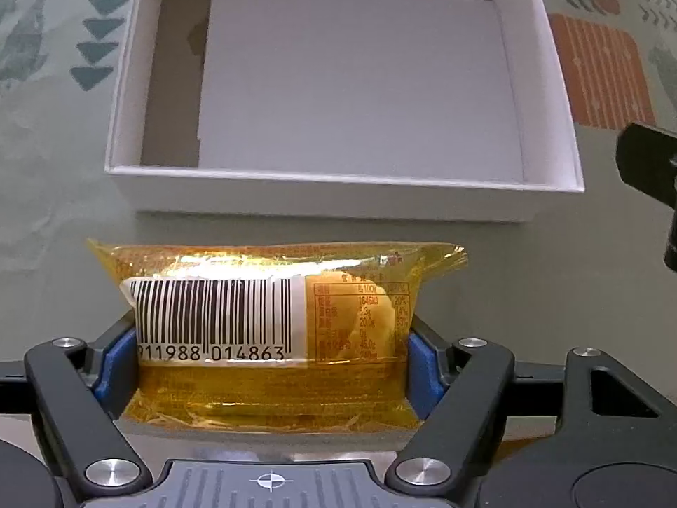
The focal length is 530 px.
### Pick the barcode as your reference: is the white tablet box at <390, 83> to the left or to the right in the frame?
right

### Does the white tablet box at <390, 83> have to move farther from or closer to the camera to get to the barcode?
closer

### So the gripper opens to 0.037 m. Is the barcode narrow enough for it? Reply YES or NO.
YES

